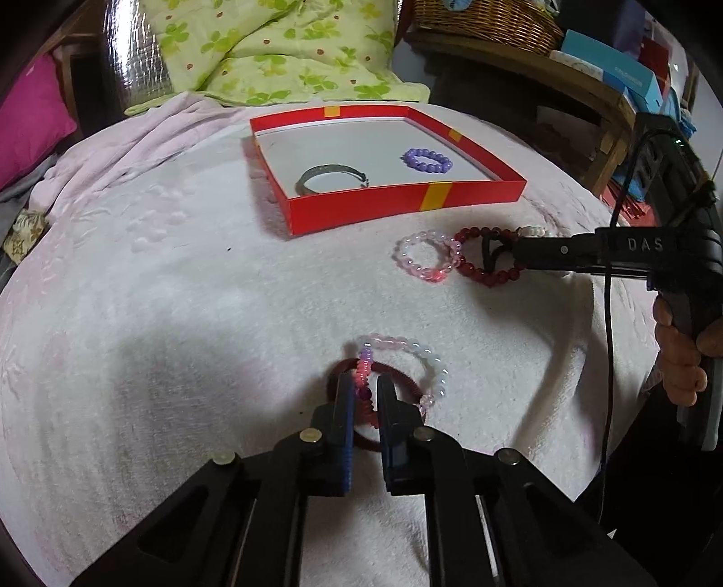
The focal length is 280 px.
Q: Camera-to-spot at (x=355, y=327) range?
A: 6.2 inches
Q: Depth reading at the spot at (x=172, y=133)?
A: 13.3 inches
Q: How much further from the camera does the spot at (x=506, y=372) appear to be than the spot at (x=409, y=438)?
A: 2.7 inches
